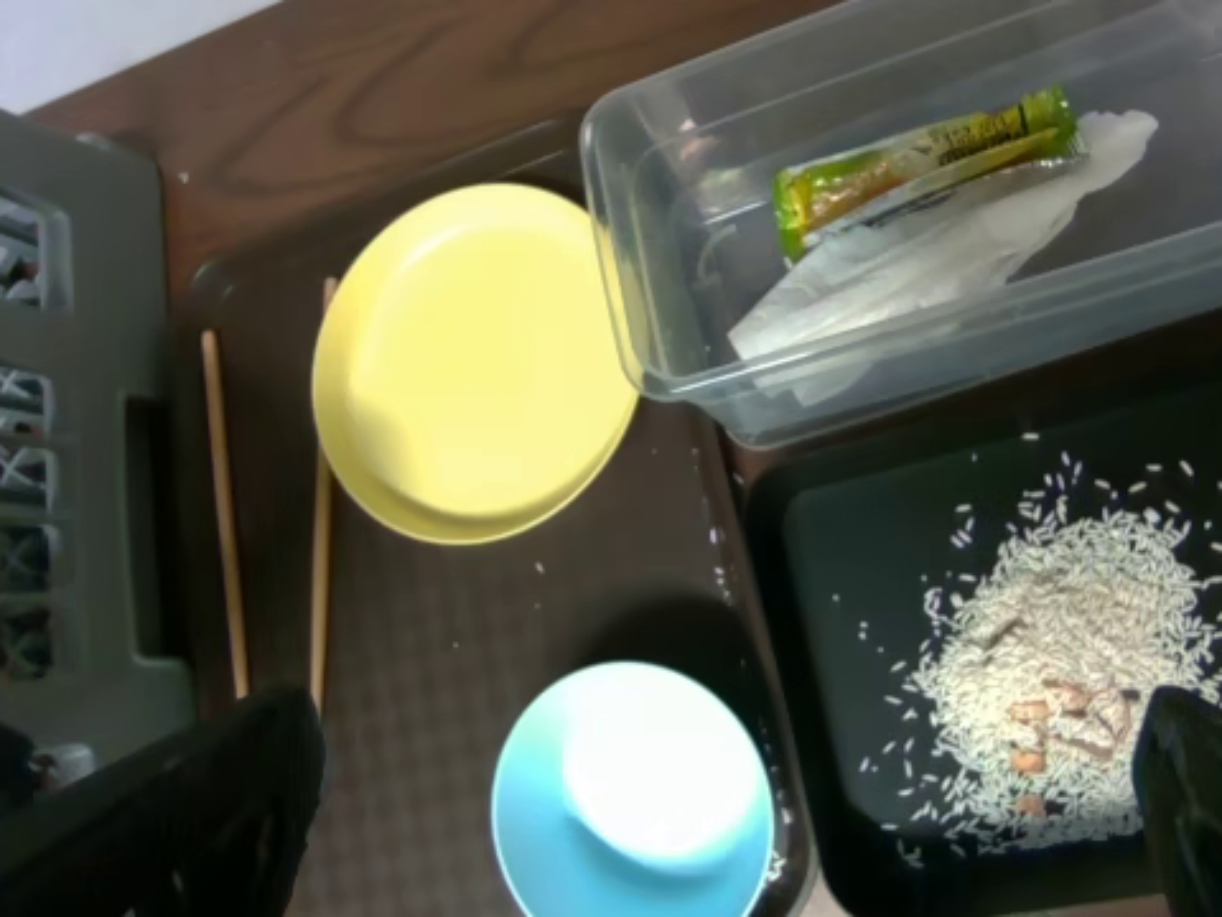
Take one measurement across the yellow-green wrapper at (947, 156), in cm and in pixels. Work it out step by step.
Real size: about 13.1 cm
Opposite edges: (778, 220), (1069, 111)
Size in the image = sqrt((1069 - 778)^2 + (220 - 111)^2) = 311 px
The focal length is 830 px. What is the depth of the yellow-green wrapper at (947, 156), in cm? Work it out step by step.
Distance from the camera = focal length * real size / size in the image = 830 * 13.1 / 311 = 35.0 cm
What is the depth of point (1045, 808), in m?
0.333
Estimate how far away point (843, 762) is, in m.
0.357
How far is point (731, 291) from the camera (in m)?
0.401
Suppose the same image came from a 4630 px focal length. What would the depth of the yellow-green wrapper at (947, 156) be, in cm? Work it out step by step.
Distance from the camera = focal length * real size / size in the image = 4630 * 13.1 / 311 = 195.0 cm
